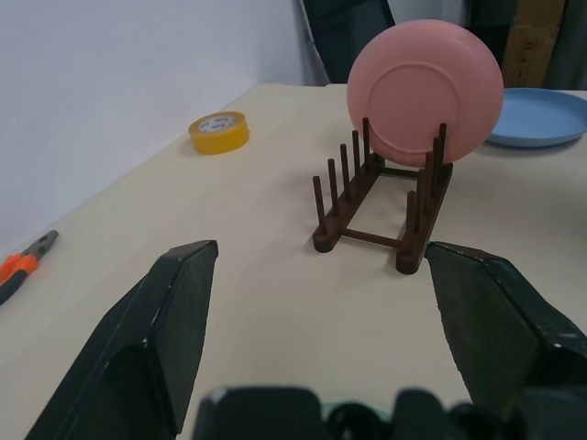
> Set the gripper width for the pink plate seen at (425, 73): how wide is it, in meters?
About 0.158 m
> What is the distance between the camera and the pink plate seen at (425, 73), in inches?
About 14.3 in
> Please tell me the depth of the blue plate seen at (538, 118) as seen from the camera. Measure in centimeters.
About 55.2 cm
